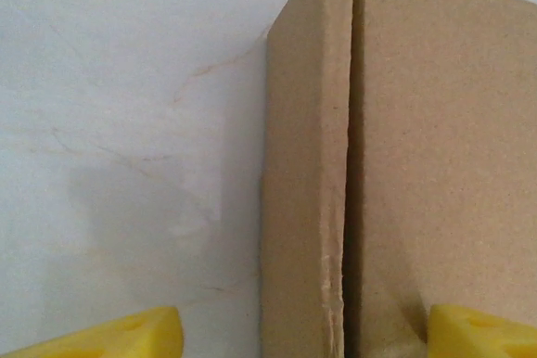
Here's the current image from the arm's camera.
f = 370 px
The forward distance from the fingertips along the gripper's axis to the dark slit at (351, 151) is 14mm.
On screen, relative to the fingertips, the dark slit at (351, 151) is higher.
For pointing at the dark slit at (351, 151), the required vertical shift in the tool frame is up.
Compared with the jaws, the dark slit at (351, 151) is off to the right.
